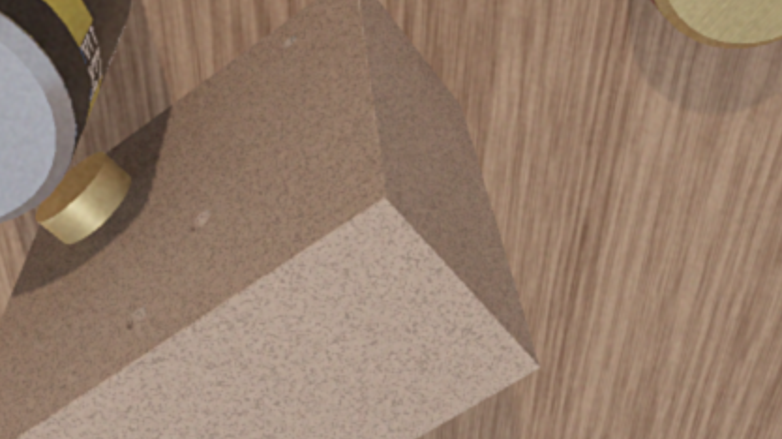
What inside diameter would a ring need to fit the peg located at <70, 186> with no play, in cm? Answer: 3.3 cm
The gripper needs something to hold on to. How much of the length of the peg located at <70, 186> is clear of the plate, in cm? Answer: 1.2 cm
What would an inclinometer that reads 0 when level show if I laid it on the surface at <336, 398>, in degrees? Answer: 0°
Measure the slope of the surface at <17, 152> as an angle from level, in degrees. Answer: 0°
